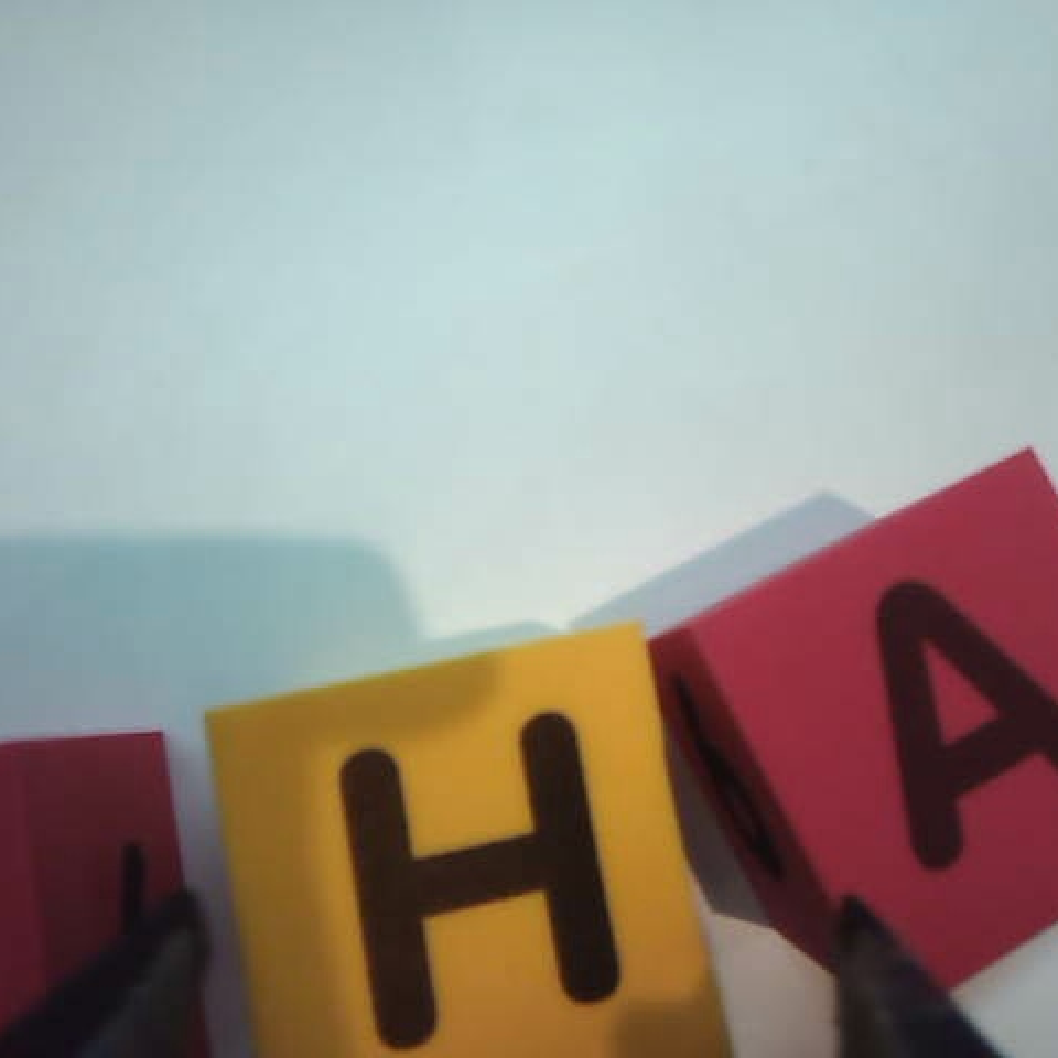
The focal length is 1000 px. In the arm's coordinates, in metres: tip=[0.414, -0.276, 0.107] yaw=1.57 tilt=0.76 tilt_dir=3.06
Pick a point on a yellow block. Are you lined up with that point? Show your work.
Yellow block: pixel (419, 920)
Where the gripper would land, going straight down: (515, 914)
Gap right in the image ≈ -0.010 m
Gap up in the image ≈ -0.001 m
Image right, in the arm's axes = (cos(yaw), sin(yaw)) = (cos(1.57), sin(1.57)) = (0.001, 1.000)
Image up, in the arm's axes = (-sin(yaw), cos(yaw)) = (-1.000, 0.001)
Move = gap right * image right + gap up * image up = -0.010 * (0.001, 1.000) + (-0.001) * (-1.000, 0.001) = (0.001, -0.010) m
Target = tip + move = (0.414, -0.276) + (0.001, -0.010) = (0.415, -0.286) m
Distance to move = sqrt(0.001^2 + (-0.010)^2) = 0.010 m
Lined up (within 0.02 m)? 0.010 < 0.02, so yes
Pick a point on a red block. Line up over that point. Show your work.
Red block: pixel (929, 721)
Where the gripper would land, going straight down: (515, 914)
Gap right in the image ≈ 0.047 m
Gap up in the image ≈ 0.021 m
Image right, in the arm's axes = (cos(yaw), sin(yaw)) = (cos(1.57), sin(1.57)) = (0.001, 1.000)
Image up, in the arm's axes = (-sin(yaw), cos(yaw)) = (-1.000, 0.001)
Move = gap right * image right + gap up * image up = 0.047 * (0.001, 1.000) + 0.021 * (-1.000, 0.001) = (-0.021, 0.047) m
Target = tip + move = (0.414, -0.276) + (-0.021, 0.047) = (0.393, -0.229) m
Distance to move = sqrt((-0.021)^2 + 0.047^2) = 0.051 m
Lined up already (within 0.02 m)? 0.051 >= 0.02, so no
